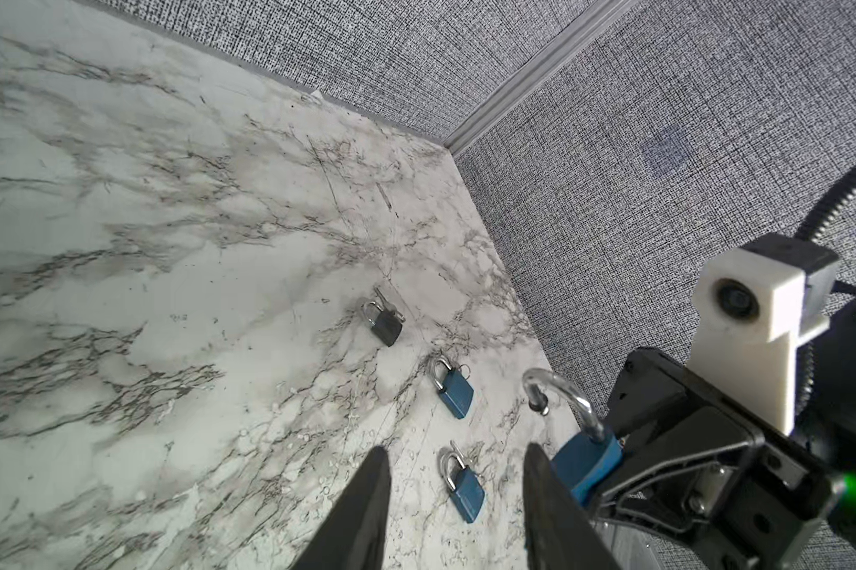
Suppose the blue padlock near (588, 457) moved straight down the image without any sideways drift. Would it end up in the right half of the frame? Yes.
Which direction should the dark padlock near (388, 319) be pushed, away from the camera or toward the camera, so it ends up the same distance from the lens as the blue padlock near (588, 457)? Toward the camera.
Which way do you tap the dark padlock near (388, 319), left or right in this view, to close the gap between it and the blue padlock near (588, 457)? Right.
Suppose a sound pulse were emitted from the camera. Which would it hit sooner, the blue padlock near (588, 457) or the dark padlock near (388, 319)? The blue padlock.
